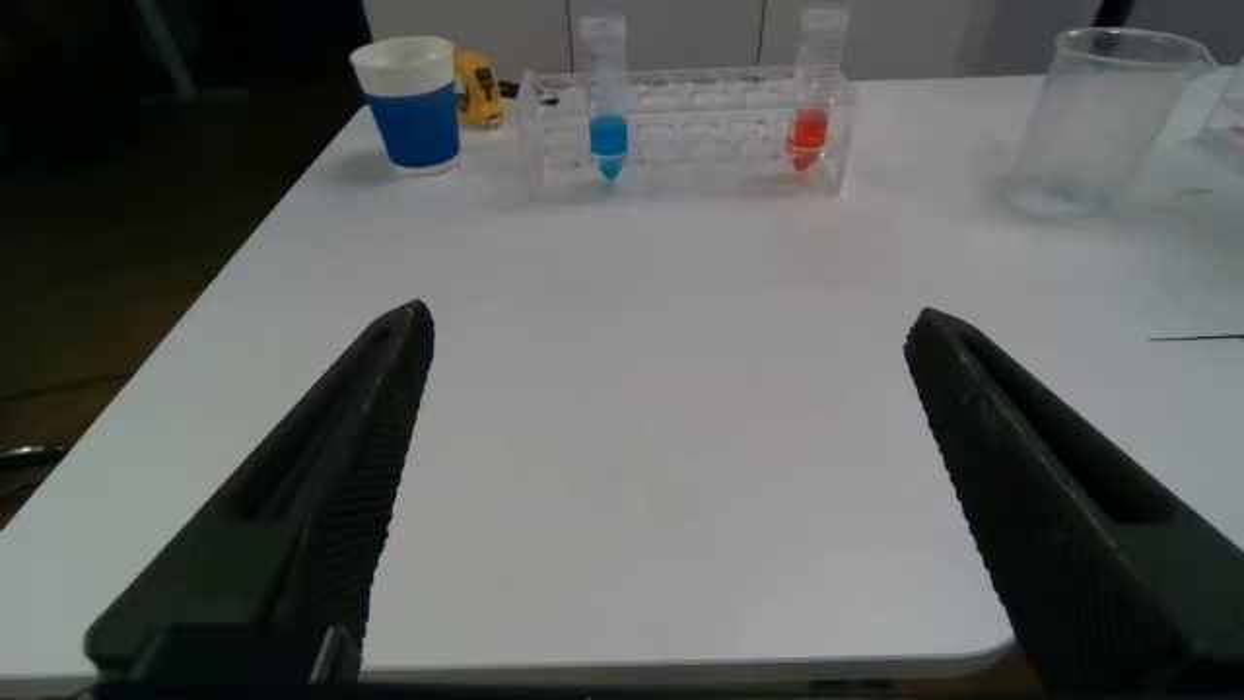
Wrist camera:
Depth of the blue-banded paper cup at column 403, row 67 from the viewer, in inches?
Approximately 17.9 in.
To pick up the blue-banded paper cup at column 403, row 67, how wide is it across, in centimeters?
Approximately 6.3 cm.
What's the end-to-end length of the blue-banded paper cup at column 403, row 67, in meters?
Approximately 0.108 m.
